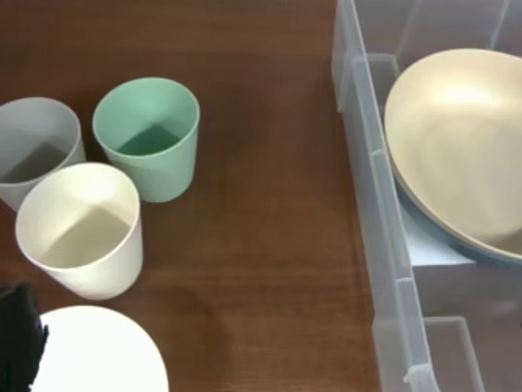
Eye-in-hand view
Of the green cup @ column 148, row 115 and the white plate @ column 102, row 369, which is farther away from the fingertips on the gripper?
Answer:
the green cup
Which way along the image's horizontal axis does the green cup @ column 148, row 115 need to go to meet the white dish @ column 510, row 159? Reply with left or right.
Answer:
right
To get the white plate @ column 102, row 369 to the white dish @ column 510, row 159, which way does it have to go in the frame: down or up?
Answer:
up
